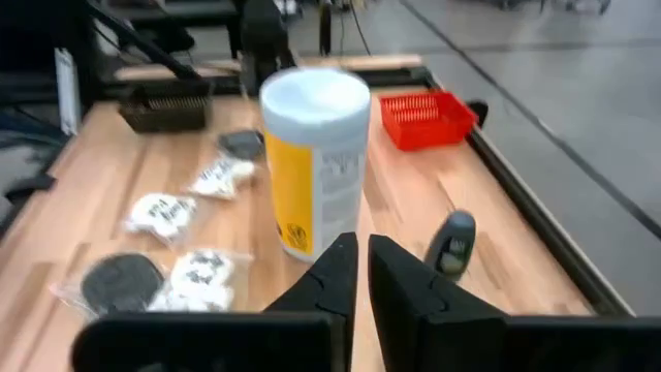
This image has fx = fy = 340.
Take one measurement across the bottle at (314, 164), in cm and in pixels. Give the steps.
Actual span ≈ 9.8 cm
Edges: (269, 164), (364, 164)
Apparent span = 364 - 269 = 95 px
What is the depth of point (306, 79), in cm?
33.6
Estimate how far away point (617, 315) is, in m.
0.373
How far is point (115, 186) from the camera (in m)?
0.516
